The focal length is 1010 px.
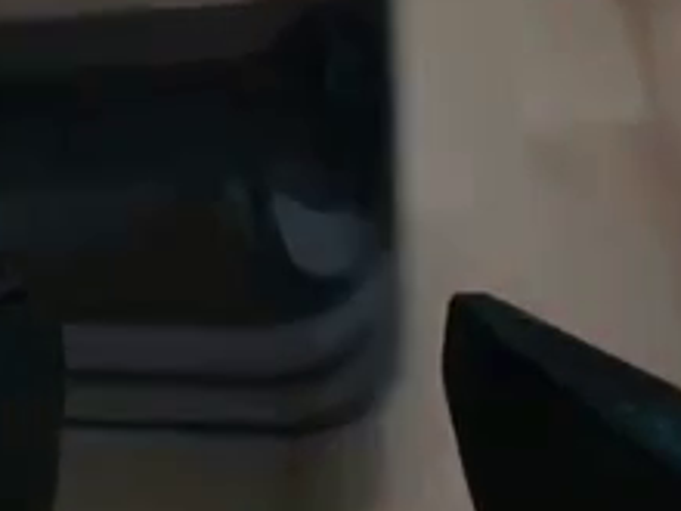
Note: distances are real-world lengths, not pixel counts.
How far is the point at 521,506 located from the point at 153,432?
137 mm

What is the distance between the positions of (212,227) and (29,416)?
0.256 meters

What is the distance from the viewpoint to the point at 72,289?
0.329m

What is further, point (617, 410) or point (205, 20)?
point (205, 20)

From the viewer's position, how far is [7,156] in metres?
0.342

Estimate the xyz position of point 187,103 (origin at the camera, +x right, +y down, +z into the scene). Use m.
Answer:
(-0.051, -0.050, 0.324)

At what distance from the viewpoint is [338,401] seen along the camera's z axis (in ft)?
0.684

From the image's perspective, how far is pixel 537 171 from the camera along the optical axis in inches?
13.71

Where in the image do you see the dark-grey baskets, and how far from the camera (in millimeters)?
[23,196], 347 millimeters

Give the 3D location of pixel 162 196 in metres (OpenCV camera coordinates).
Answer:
(-0.062, -0.021, 0.345)

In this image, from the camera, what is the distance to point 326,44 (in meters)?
0.300

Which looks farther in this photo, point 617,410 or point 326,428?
point 326,428

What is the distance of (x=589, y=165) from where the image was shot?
1.143 feet

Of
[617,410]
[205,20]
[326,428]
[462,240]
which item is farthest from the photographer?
[462,240]

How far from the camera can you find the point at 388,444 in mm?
298

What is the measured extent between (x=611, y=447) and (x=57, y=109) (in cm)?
28.0

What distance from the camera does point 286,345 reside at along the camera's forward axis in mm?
189
